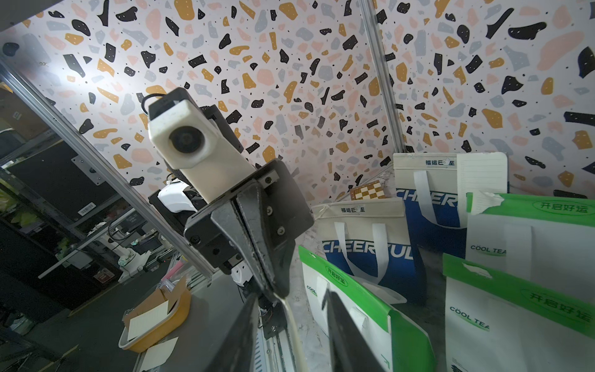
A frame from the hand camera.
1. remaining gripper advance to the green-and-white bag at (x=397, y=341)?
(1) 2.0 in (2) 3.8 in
2
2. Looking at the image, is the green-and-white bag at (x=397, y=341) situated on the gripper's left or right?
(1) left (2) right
2
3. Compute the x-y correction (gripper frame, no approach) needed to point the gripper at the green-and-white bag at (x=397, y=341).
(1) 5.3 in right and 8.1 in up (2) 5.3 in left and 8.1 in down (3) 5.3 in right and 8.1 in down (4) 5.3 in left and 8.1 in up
3
